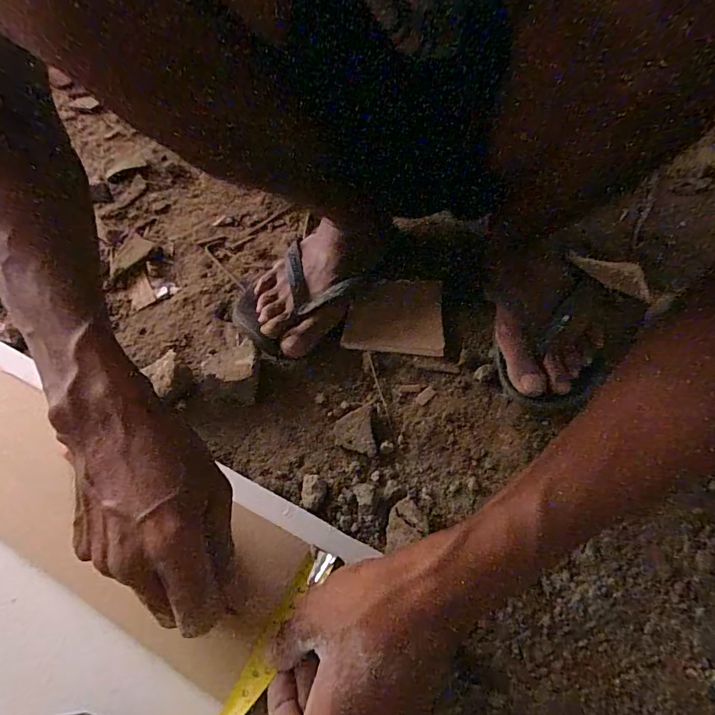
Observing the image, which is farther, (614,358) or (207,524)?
(614,358)

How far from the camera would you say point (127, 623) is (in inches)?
11.39

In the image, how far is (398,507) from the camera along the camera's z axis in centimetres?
35.7

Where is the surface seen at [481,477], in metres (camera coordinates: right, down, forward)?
(0.107, 0.103, 0.376)

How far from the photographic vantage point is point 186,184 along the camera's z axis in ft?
2.155

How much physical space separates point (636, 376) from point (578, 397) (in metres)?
0.048

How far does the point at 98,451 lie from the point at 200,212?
458mm

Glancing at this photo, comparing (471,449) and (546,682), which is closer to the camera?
(546,682)

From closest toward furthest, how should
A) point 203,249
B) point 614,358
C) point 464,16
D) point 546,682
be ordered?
point 546,682 < point 614,358 < point 464,16 < point 203,249

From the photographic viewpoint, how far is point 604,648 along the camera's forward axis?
0.995 ft

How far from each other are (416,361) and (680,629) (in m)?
0.288

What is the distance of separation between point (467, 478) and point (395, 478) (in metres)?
0.062

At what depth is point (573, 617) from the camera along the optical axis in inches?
12.37

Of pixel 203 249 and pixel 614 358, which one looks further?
pixel 203 249

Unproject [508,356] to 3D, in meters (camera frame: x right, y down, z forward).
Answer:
(0.148, -0.001, 0.432)

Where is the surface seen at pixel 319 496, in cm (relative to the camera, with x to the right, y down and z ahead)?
(-3.2, 11.6, 36.5)

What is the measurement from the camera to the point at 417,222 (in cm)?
49.9

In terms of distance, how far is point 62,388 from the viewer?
25.0 cm

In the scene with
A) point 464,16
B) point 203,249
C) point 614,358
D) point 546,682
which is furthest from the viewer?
point 203,249

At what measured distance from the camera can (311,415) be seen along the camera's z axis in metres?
0.417

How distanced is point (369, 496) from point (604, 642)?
7.58 inches

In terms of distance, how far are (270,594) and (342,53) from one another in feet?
1.658

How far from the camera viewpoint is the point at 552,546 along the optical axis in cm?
33.8
